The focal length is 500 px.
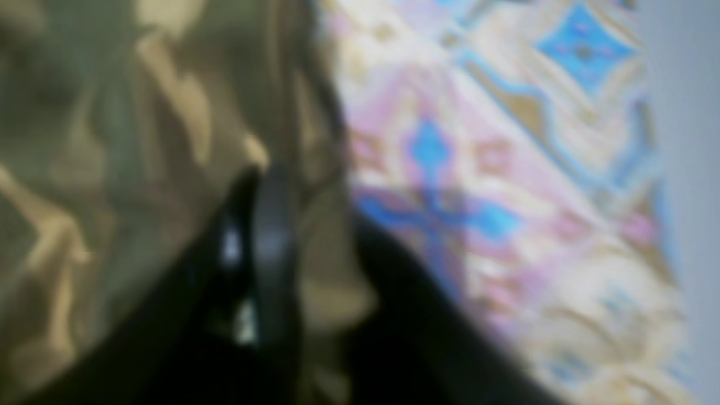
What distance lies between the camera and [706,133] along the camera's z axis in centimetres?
21.1

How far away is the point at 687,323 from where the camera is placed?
179mm

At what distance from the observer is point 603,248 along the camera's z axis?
0.18m

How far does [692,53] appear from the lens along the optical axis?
0.22m

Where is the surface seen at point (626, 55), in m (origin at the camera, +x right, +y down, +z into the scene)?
(0.102, -0.057, 0.213)

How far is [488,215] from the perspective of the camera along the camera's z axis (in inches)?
6.77

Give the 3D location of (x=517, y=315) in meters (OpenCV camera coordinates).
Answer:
(0.048, 0.036, 0.162)

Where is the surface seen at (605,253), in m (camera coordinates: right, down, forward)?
(0.081, 0.018, 0.179)

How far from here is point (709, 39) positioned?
229mm

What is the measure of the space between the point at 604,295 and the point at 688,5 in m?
0.14

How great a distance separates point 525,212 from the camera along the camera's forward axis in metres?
0.18

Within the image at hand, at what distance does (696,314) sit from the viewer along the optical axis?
181 millimetres

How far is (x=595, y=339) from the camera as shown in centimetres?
16.7
